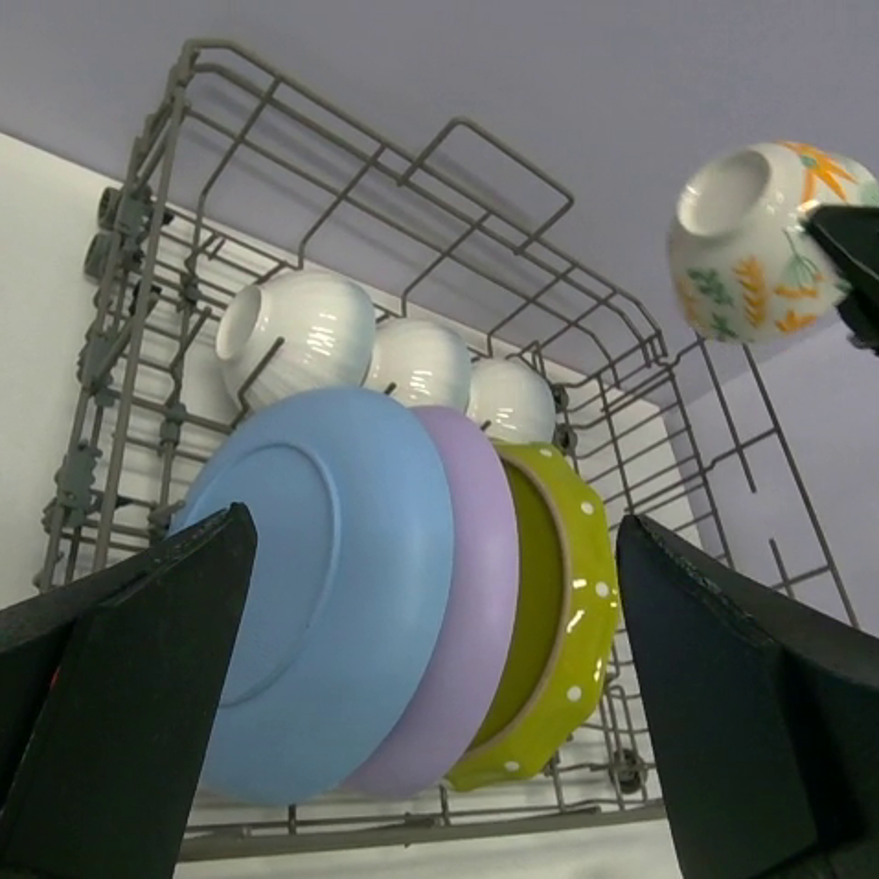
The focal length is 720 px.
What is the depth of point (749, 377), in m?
0.949
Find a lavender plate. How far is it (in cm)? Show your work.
Pixel: (440, 721)
Edges: (412, 795), (479, 428)
Apparent size = √((479 - 412)² + (795 - 428)²) = 373 px
Real size ≈ 16.1 cm
Distance = focal length × real size / apparent size = 720 × 16.1 / 373 = 31.1 cm
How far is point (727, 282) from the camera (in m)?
0.372
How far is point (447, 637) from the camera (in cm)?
28.2
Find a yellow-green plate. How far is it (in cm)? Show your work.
Pixel: (567, 602)
Edges: (521, 778), (568, 464)
Apparent size = √((568 - 521)² + (778 - 464)²) = 317 px
Real size ≈ 15.5 cm
Distance = focal length × real size / apparent size = 720 × 15.5 / 317 = 35.2 cm
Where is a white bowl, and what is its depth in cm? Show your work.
Pixel: (309, 309)
Edges: (218, 354), (372, 317)
Apparent size = √((372 - 218)² + (354 - 317)²) = 158 px
Real size ≈ 10.0 cm
Distance = focal length × real size / apparent size = 720 × 10.0 / 158 = 45.6 cm
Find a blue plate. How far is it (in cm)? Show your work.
Pixel: (339, 475)
Edges: (299, 394), (341, 779)
Apparent size = √((341 - 299)² + (779 - 394)²) = 387 px
Real size ≈ 17.3 cm
Distance = focal length × real size / apparent size = 720 × 17.3 / 387 = 32.2 cm
